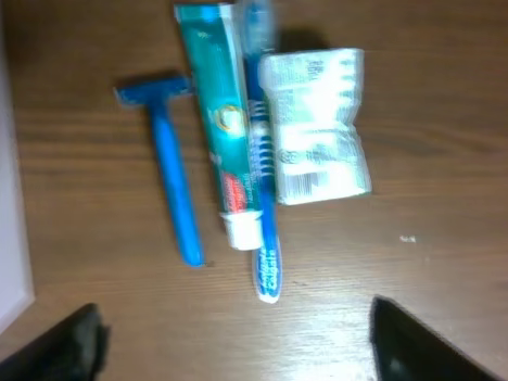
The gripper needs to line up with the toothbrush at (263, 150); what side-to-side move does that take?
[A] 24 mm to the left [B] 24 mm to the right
[B] 24 mm to the right
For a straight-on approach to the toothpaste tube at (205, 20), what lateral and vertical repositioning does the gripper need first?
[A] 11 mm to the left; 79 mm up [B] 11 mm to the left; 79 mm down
[A] 11 mm to the left; 79 mm up
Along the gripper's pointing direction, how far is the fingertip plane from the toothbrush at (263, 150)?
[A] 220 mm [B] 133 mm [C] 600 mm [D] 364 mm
[B] 133 mm
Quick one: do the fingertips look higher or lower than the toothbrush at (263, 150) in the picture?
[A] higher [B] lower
[B] lower
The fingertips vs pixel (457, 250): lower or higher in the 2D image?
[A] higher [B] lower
[B] lower
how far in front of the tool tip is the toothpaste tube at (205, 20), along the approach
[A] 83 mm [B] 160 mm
[B] 160 mm
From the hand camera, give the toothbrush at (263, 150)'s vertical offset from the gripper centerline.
7 mm up
